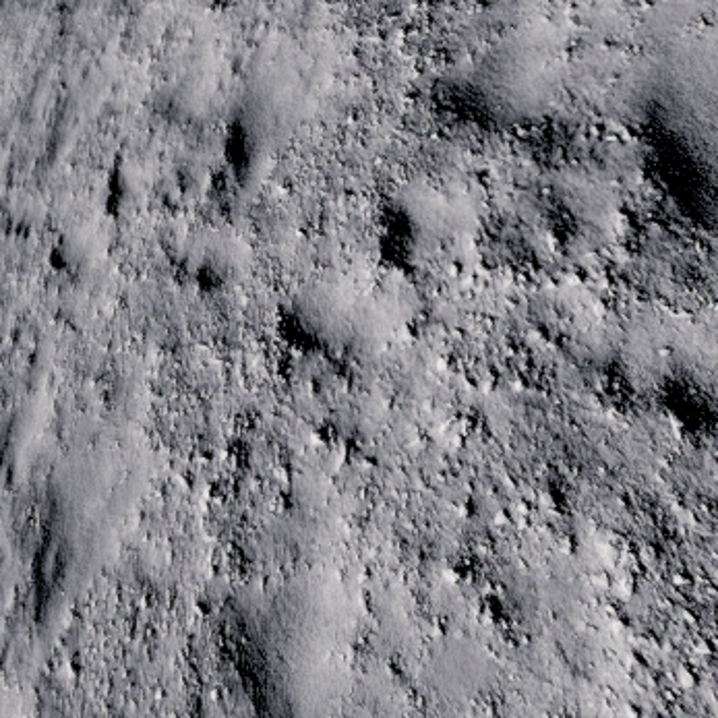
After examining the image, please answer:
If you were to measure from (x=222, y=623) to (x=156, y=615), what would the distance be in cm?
66

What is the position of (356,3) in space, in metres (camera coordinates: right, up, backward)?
(-0.02, 3.44, -5.97)

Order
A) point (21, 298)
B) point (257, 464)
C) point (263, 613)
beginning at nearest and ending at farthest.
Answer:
point (263, 613)
point (257, 464)
point (21, 298)

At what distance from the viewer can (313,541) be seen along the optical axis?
4454 mm

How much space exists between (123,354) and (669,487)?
15.8 feet

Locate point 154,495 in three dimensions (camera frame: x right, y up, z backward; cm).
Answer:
(-162, -104, -546)

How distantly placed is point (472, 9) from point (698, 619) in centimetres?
449

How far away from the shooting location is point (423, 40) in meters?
5.30

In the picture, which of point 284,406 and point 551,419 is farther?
point 284,406

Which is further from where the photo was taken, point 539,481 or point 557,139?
point 557,139

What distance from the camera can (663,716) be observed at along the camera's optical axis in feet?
10.3

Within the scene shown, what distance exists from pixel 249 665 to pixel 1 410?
14.6 ft

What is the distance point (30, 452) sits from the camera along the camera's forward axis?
668 cm

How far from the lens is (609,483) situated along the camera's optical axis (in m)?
3.51

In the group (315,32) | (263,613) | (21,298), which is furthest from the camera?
(21,298)

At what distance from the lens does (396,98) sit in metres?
5.27

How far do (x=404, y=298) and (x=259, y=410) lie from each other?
55.5 inches

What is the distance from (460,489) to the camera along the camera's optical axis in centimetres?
397

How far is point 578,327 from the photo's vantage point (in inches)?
151

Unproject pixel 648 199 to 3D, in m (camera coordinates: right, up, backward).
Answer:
(1.71, 0.95, -3.80)

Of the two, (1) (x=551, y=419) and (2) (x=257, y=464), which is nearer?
(1) (x=551, y=419)

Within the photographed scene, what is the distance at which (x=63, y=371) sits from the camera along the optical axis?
22.4 feet

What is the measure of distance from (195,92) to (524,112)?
4.22 metres
